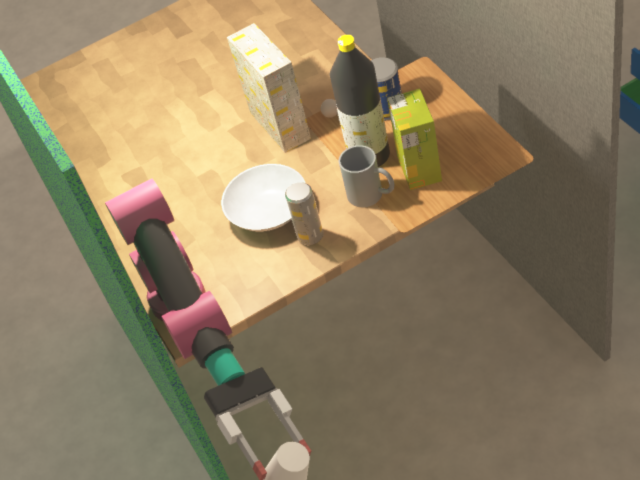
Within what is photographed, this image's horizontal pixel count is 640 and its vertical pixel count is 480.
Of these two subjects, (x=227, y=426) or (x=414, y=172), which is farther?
(x=414, y=172)

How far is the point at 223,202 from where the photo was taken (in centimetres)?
228.5

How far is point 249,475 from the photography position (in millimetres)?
2986

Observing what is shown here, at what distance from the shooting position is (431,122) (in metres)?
2.150

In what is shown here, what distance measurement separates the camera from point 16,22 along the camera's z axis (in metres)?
4.441

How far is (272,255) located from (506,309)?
1.139m

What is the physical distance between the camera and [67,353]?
335.1 cm

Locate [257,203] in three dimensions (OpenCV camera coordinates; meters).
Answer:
(-0.128, -0.075, 2.324)

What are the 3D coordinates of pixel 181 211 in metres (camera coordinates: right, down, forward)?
(-0.287, -0.059, 2.353)

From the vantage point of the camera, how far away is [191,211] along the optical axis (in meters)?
2.348

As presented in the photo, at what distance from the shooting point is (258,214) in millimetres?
2304

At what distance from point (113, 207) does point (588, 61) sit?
3.324 feet

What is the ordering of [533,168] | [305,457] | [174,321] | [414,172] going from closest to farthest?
1. [305,457]
2. [174,321]
3. [414,172]
4. [533,168]

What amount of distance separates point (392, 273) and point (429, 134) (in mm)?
1195

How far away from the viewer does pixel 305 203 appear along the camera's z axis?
2138 millimetres

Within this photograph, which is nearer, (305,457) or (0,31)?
(305,457)

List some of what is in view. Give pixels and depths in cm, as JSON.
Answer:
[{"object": "bottle", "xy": [359, 100], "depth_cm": 218.6}, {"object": "bowl", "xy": [260, 197], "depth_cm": 233.3}]

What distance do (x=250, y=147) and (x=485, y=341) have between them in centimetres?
103.1
